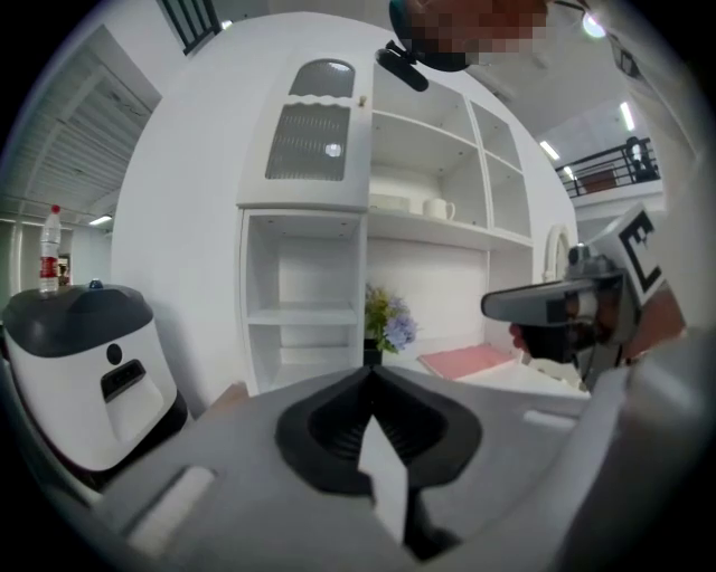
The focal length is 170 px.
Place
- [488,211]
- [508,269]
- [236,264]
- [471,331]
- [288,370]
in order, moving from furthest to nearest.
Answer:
1. [471,331]
2. [508,269]
3. [288,370]
4. [488,211]
5. [236,264]

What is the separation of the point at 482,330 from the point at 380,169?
3.243ft

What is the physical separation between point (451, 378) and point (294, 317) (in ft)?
1.983

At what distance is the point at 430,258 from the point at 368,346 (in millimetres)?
473

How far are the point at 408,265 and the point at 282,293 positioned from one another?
1.755 feet

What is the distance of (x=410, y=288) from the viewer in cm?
72.5

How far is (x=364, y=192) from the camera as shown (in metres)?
0.378

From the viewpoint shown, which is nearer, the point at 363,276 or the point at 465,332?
the point at 363,276

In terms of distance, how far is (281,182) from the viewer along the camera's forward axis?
0.342m

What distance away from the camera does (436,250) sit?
740mm

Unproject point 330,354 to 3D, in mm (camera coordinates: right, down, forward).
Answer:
(-127, 286, 650)

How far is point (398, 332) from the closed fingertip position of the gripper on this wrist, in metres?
0.405

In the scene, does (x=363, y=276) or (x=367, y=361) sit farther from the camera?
(x=367, y=361)

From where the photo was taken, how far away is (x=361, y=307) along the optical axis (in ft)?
1.367

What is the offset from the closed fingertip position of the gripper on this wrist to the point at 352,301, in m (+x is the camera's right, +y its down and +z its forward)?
(-0.035, -0.004, 0.392)

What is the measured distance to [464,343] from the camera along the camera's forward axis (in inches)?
31.41

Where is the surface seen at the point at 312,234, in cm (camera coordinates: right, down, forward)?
(-17.1, -17.6, 55.9)

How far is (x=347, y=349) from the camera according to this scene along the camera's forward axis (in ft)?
2.168

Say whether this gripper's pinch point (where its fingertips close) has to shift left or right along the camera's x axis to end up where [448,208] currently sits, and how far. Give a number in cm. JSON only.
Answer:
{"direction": "right", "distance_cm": 28.6}

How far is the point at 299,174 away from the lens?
0.349 metres

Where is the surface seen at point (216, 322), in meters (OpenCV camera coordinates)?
(-0.607, 0.158, 0.567)

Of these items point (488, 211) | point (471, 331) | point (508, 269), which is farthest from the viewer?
point (471, 331)

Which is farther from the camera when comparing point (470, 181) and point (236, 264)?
point (470, 181)

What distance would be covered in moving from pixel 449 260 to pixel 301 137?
759mm

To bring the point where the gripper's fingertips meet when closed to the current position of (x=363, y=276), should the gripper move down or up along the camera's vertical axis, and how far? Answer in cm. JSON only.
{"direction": "up", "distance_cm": 7.3}

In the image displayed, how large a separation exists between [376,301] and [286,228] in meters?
0.405

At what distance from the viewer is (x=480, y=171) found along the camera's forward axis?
47.6 centimetres
